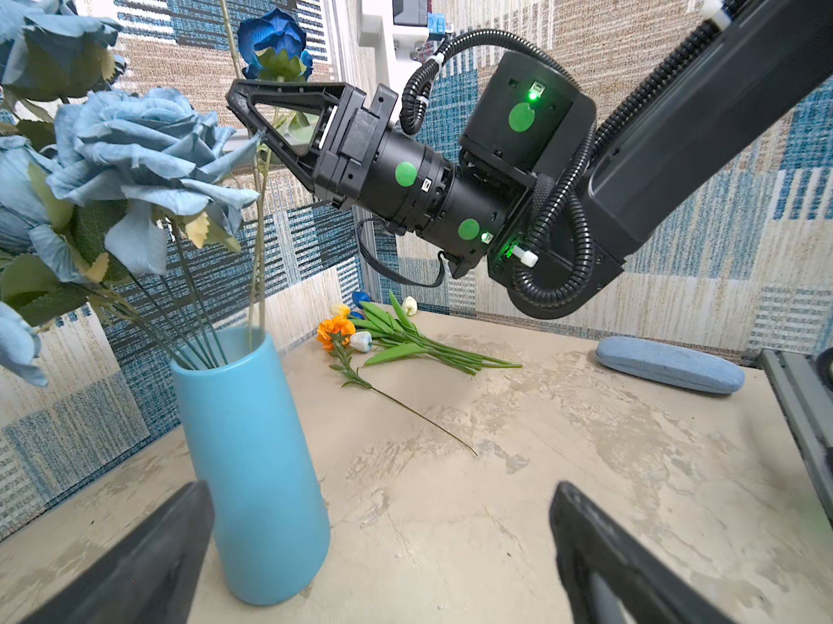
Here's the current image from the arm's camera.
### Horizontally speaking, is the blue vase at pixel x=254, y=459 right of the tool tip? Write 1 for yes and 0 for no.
0

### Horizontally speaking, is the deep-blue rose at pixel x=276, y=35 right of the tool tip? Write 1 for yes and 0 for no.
0

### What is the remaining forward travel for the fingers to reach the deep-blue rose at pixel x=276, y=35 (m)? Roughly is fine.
0.34m

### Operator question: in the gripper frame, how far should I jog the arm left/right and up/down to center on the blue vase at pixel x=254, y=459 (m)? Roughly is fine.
left 0.09m, down 0.13m

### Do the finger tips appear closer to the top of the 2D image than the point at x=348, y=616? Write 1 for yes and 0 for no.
1

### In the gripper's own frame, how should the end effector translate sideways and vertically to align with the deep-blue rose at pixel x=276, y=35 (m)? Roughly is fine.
left 0.09m, up 0.15m

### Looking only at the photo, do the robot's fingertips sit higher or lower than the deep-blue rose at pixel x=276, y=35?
lower

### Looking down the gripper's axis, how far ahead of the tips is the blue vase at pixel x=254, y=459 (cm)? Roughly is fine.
12cm

